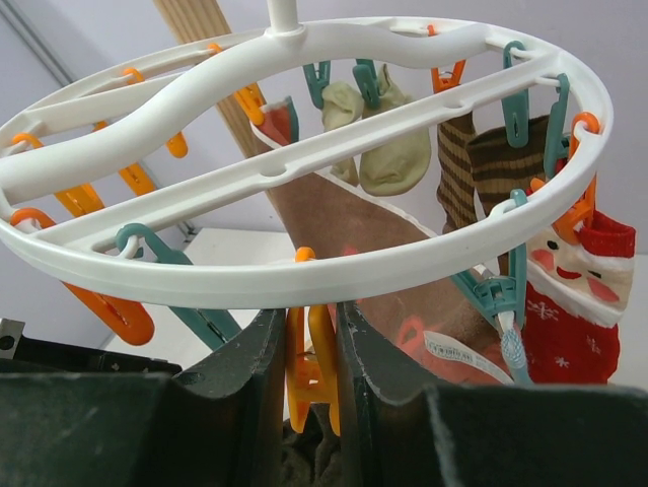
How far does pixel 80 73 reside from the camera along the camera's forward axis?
843mm

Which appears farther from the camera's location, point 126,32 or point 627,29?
point 126,32

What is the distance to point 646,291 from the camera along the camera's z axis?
21.07 inches

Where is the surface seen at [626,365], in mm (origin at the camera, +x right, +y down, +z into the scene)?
(372, 150, 482)

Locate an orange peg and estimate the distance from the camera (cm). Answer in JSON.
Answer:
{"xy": [308, 380], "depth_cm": 13.5}

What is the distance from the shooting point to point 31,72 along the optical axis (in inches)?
32.09

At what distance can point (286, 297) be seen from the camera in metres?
0.115

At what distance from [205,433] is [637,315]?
2.113ft

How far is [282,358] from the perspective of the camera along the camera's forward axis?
8.6 centimetres

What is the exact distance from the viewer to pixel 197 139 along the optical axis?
33.51 inches

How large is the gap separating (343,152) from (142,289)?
9.4 cm

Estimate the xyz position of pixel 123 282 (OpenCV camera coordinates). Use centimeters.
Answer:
(-6.0, 1.2, 11.7)

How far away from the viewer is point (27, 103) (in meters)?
0.814

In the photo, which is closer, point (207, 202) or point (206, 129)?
point (207, 202)

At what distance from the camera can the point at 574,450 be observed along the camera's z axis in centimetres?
3.0

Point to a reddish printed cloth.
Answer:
(344,228)

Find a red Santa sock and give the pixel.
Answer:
(567, 315)

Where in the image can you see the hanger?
(303,269)

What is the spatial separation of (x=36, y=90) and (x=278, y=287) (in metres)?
0.980

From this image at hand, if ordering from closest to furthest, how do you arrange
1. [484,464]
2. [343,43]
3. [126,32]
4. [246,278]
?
1. [484,464]
2. [246,278]
3. [343,43]
4. [126,32]

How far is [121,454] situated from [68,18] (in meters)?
0.950
